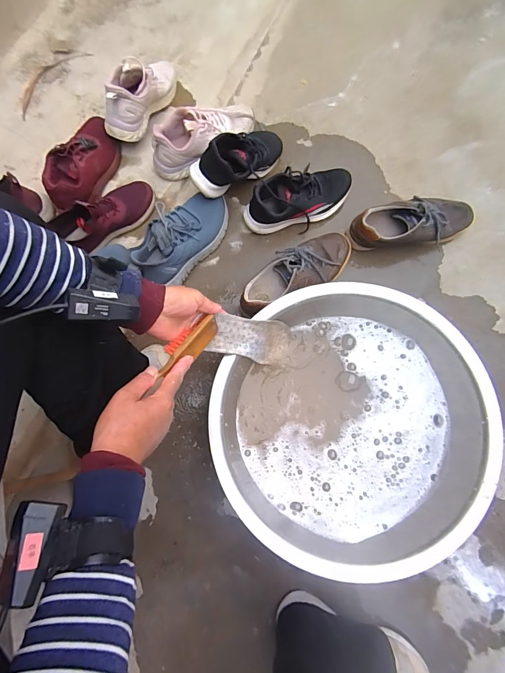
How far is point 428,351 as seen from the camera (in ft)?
2.02

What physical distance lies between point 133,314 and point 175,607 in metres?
0.56

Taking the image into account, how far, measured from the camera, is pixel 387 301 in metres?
0.58

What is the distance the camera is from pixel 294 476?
59.1 cm

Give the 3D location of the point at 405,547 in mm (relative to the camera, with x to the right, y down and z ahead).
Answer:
(234, 324, 510)

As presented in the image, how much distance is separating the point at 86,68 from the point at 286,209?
675 mm

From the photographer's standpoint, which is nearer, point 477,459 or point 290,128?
point 477,459

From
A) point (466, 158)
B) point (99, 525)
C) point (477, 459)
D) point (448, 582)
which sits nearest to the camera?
point (99, 525)

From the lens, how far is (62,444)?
656mm

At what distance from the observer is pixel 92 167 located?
708 mm

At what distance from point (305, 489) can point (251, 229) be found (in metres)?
0.54

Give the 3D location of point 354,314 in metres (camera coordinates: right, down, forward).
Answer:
(0.199, -0.043, 0.646)

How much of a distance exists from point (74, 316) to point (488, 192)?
904mm

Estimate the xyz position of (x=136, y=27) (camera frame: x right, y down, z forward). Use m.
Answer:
(-0.308, -0.817, 0.879)

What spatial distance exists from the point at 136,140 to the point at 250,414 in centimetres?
65.9

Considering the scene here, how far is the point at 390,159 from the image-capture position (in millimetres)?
807

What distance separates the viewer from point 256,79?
84.6 cm

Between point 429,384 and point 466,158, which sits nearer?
point 429,384

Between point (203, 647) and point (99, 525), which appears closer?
point (99, 525)

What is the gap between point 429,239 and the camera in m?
0.71

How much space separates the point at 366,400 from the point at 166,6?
1.12 meters

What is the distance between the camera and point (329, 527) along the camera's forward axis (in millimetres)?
560

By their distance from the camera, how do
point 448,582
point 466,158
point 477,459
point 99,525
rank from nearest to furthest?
point 99,525, point 477,459, point 448,582, point 466,158
